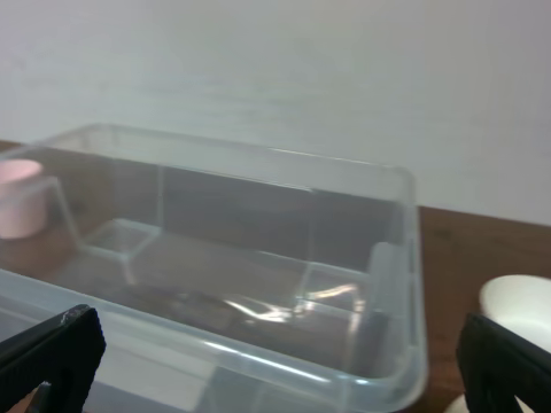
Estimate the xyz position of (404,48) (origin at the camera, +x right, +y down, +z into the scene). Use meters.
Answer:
(0.170, -0.208, 0.488)

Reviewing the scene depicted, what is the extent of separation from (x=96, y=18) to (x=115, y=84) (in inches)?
4.13

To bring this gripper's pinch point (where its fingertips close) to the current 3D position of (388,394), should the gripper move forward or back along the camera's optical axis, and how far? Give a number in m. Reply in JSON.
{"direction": "forward", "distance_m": 0.048}

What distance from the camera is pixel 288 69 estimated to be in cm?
54.4

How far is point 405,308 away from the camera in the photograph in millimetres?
189

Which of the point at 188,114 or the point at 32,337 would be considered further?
the point at 188,114

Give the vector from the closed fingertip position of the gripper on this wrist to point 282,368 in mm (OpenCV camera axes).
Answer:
(4, 32, 57)

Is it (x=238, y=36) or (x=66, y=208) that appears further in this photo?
(x=238, y=36)

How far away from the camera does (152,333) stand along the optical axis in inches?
6.71

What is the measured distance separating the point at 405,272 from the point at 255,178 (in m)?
0.217

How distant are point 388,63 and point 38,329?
0.518 m

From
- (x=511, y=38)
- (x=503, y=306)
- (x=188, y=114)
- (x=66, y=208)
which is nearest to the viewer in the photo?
(x=503, y=306)

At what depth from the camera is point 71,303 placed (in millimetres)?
183

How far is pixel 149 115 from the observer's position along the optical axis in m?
0.655

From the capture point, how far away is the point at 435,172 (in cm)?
55.4

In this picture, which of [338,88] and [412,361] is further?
[338,88]

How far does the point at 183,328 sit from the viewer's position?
16.7cm

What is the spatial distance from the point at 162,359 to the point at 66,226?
294mm

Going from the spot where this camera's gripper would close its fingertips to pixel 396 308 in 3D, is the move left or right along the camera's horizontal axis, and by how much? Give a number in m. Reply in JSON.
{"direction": "right", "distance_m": 0.070}

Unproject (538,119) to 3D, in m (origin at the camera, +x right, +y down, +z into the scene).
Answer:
(0.350, -0.115, 0.489)

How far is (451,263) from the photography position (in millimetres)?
457

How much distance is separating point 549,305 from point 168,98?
591mm

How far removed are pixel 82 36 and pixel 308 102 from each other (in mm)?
411

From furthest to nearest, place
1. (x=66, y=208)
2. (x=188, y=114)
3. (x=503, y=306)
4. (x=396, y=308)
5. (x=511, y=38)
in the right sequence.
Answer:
(x=188, y=114) > (x=511, y=38) > (x=66, y=208) > (x=503, y=306) > (x=396, y=308)

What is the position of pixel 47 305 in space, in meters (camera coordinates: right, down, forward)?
(-0.115, 0.050, 0.186)

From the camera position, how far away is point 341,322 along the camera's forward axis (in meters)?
0.356

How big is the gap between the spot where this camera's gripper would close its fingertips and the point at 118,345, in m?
0.135
